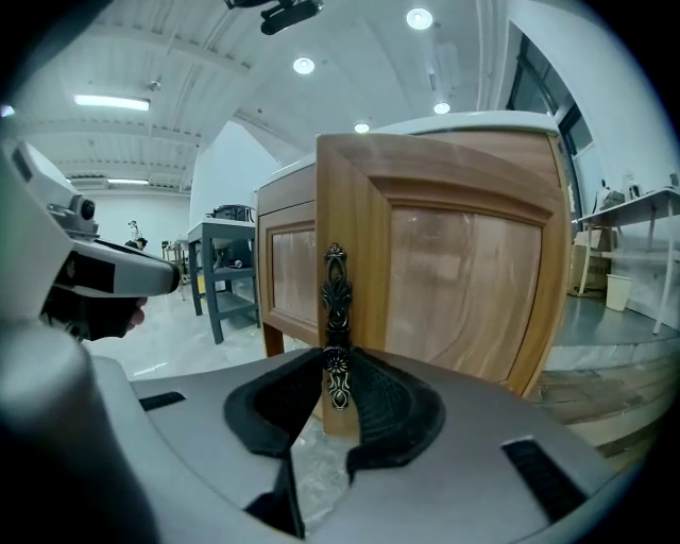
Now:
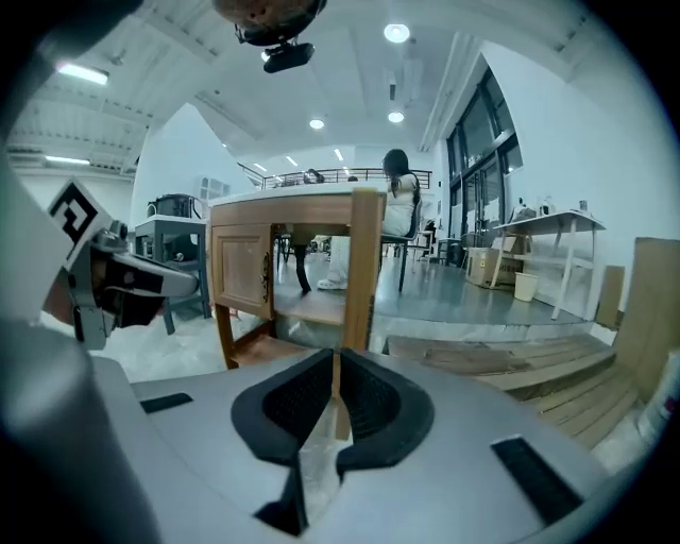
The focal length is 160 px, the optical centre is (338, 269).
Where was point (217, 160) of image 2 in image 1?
[270, 173]
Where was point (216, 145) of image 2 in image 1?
[268, 161]
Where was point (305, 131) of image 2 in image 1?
[352, 136]
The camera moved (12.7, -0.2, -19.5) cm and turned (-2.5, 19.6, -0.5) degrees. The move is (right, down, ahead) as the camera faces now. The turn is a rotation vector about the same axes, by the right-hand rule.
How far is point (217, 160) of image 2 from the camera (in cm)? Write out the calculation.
Match in image 1: (270, 173)
Lens distortion: too large to triangulate
Depth by eye: about 306.0 cm
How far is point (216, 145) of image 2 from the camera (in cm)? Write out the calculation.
Match in image 1: (268, 161)
Lens distortion: too large to triangulate
Depth by eye: about 290.1 cm
